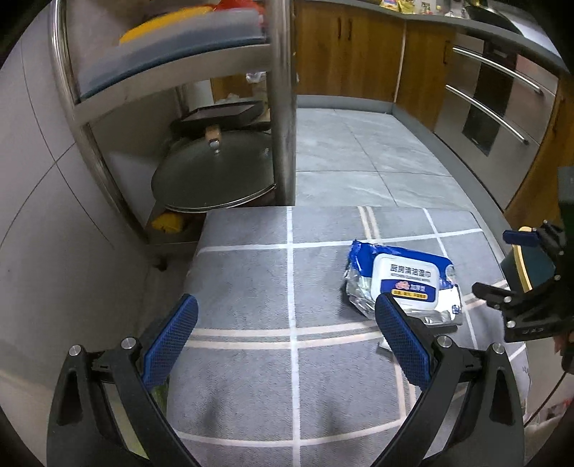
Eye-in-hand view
how far away is point (451, 247) from the camera in this shot
I need it in centimeters. Round it. Answer in JSON.
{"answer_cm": 29}
What is the depth value of point (251, 223)? I need it in centimeters. Round it. Answer in JSON.
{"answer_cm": 33}
quick q: point (327, 220) farther from cam than point (277, 320)? Answer in JSON.
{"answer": true}
distance from camera to point (140, 157)? I need it in centimeters. Round it. Answer in JSON.
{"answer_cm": 50}
If I'm looking through this camera, how far away is point (316, 360)? I need it in centimeters. Round it. Answer in JSON.
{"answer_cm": 21}
Can you tell how far point (208, 391) is from the camera? I need it in centimeters. Round it. Answer in JSON.
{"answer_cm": 18}
